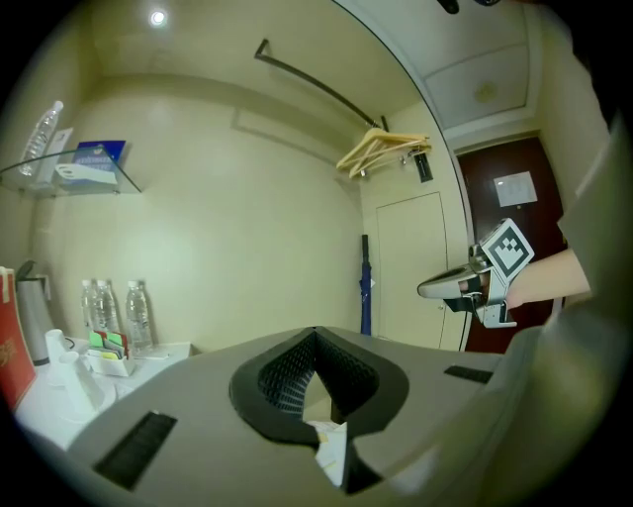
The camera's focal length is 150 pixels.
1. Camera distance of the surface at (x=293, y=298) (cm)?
60.8 centimeters
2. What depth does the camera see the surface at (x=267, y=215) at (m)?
0.563 meters
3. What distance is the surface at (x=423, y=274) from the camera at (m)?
0.636 meters
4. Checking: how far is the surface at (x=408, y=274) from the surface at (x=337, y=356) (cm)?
78.0 centimeters
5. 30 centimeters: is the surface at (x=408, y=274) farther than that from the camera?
yep
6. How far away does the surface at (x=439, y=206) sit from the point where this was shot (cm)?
57.3 centimeters
